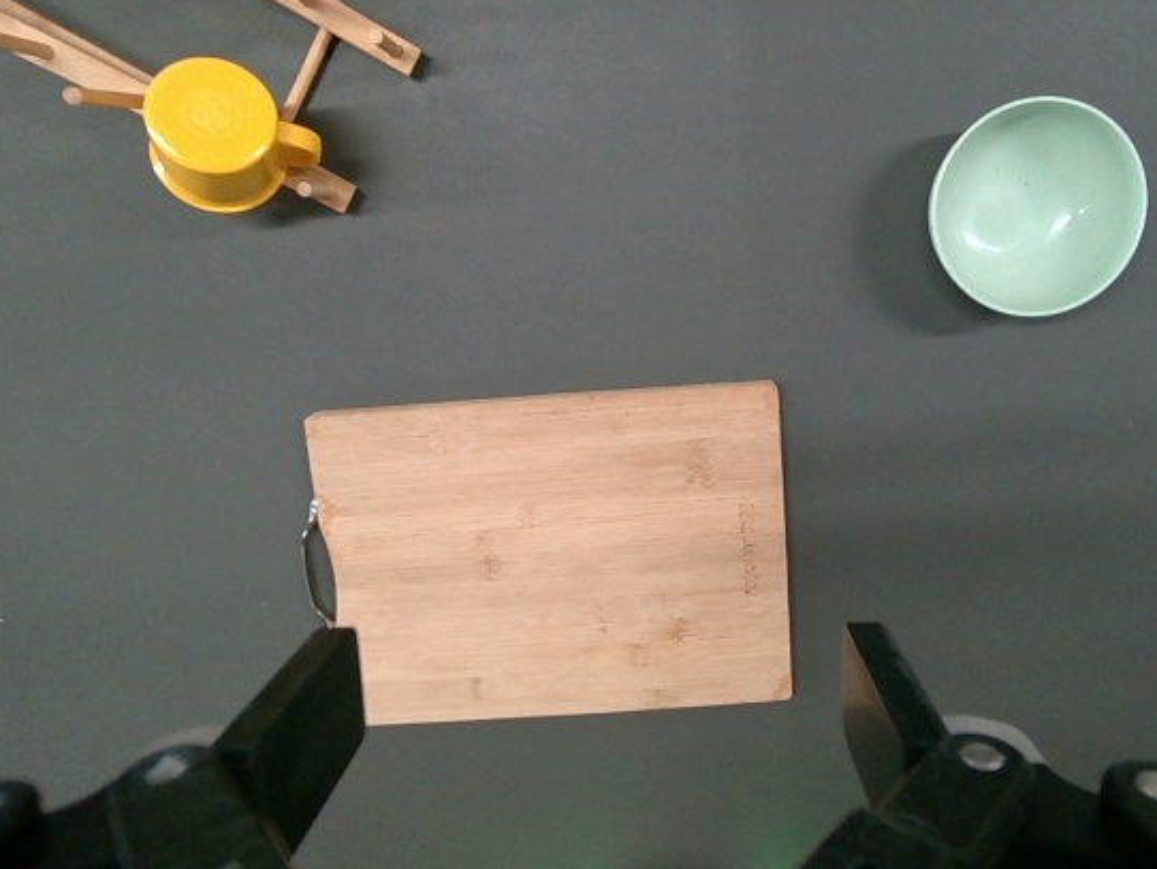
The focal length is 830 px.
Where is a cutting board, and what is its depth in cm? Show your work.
Location: (545, 554)
Endpoints: (333, 568), (785, 540)
Span in pixels = sqrt((785 - 333)^2 + (568 - 540)^2) = 453 px
Actual span: about 32.8 cm
Distance from the camera = focal length * actual span / span in pixels = 830 * 32.8 / 453 = 60.1 cm
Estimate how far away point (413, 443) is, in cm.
58.4
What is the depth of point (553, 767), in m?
0.633
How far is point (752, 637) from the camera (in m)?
0.606
